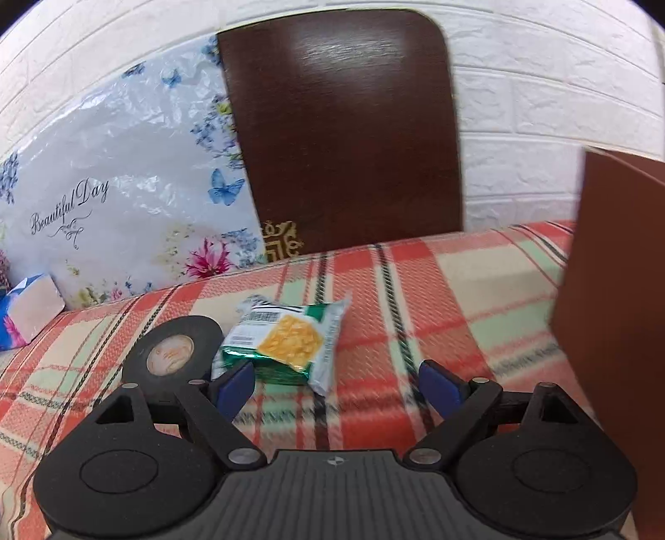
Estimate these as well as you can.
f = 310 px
1. What's the length of the vector from the green snack packet seen at 286,341 to the black tape roll seen at 173,355 (centimetres)? Roughly is fine. Don't use digits.
eight centimetres
2. How far is the spot at pixel 594,195 located from the spot at pixel 348,151 (centimetres)? Roughly is fine. Don't use digits.
twenty-one centimetres
3. What is the distance between the camera and the spot at pixel 486,217 (centimetres)? Roughly is fine. Don't use digits.
thirty-two centimetres
4. I want to know how far the green snack packet seen at 286,341 is from the camera. (Unit: centimetres) Roughly is fine. Don't use digits.
fifteen centimetres
5. Which one is more in the foreground, the spot at pixel 437,61 or the black tape roll seen at 173,355?
the black tape roll seen at 173,355
6. What distance separates the spot at pixel 348,151 from the camera (centimetres)? Roughly is fine. Don't use digits.
twenty-six centimetres
7. Based on this photo, what's the distance between the spot at pixel 94,387 and the spot at pixel 190,135 (centimetres)? Roughly is fine. Don't use digits.
twenty-three centimetres
